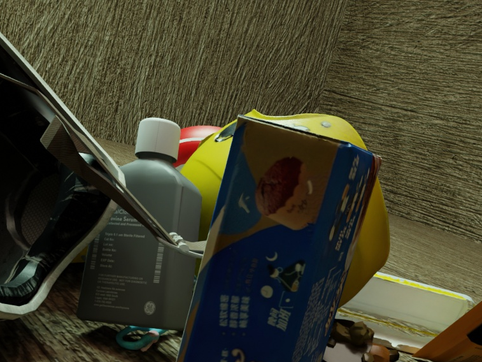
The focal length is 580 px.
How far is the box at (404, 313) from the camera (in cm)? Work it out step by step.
Edge pixels: (337, 317), (472, 301)
Actual size ≈ 16.4 cm
Size in the image = √((472 - 337)² + (317 - 301)²) = 136 px
Depth = focal length × actual size / size in the image = 580 × 16.4 / 136 = 69.9 cm
